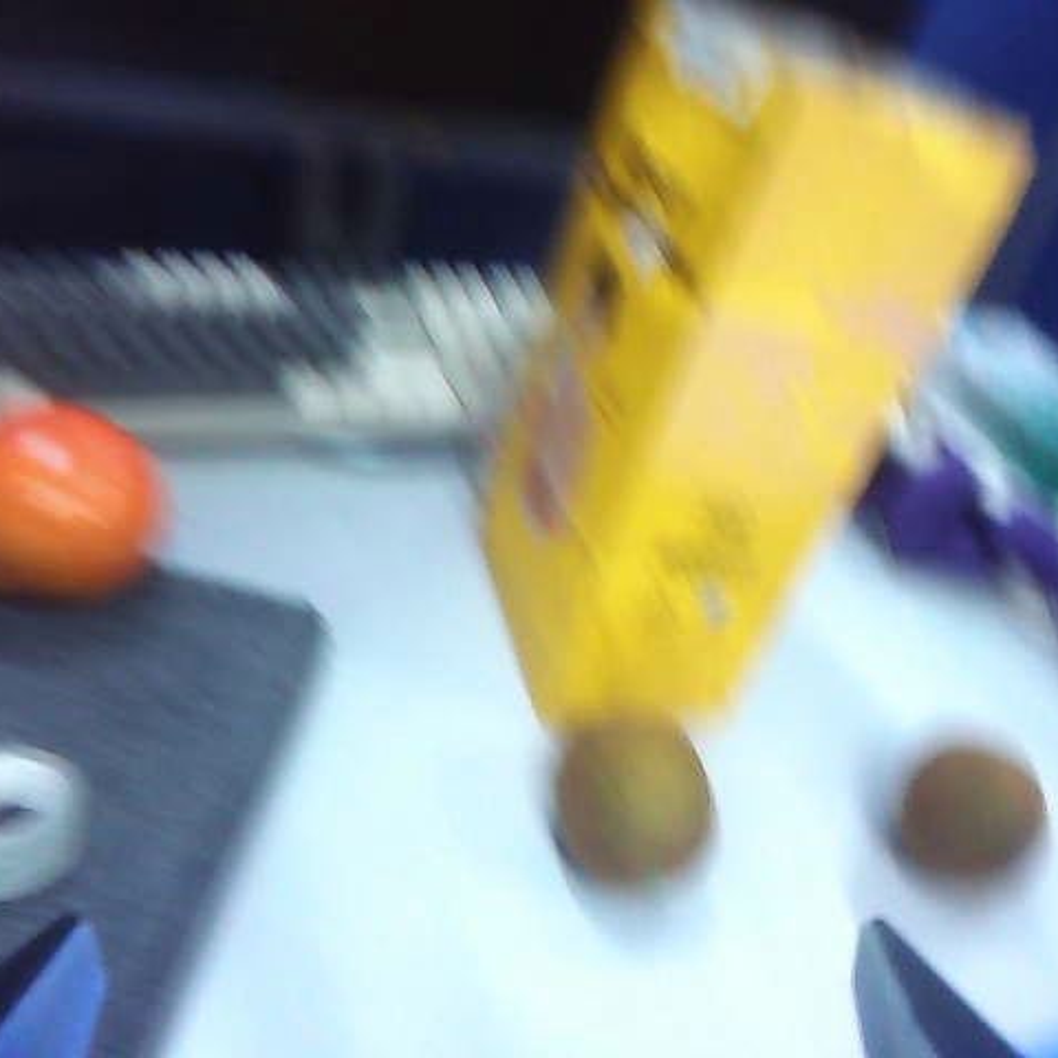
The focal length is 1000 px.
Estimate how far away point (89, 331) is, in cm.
53.6
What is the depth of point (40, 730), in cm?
35.2
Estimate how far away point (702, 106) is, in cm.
34.3
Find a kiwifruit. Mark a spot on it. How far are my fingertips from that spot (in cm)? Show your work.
Where the fingertips would meet: at (469, 932), depth ≈ 9.5 cm
Kiwifruit: at (633, 821), depth ≈ 35.5 cm
Ahead = object depth − fingertip depth = 35.5 − 9.5 = 26.0 cm
Right of the fingertips ≈ 3.3 cm
Down from the fingertips ≈ 6.5 cm
Total distance = √(ahead² + right² + down²) = √(26.0² + 3.3² + 6.5²) = 27.0 cm
